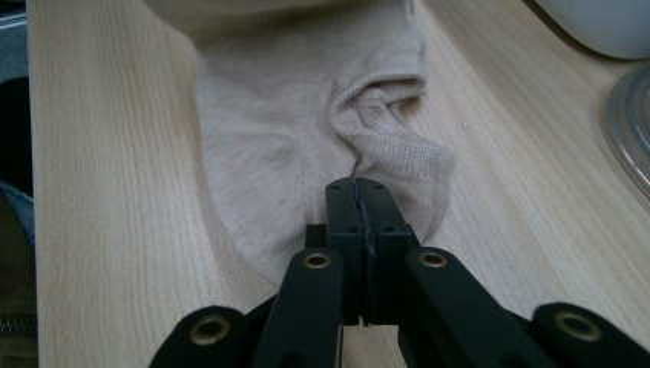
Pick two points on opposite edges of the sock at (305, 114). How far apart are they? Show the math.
Real size ≈ 8.5 cm
Edges: (203, 145), (426, 78)
Size in pixels = √((426 − 203)² + (145 − 78)²) = 233 px
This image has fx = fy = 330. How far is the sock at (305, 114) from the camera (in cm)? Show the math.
Depth = focal length × real size / size in pixels = 330 × 8.5 / 233 = 12.0 cm
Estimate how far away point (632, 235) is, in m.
0.114
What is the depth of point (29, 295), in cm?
14.6
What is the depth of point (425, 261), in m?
0.061
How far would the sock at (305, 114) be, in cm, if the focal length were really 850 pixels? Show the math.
Depth = focal length × real size / size in pixels = 850 × 8.5 / 233 = 31.0 cm
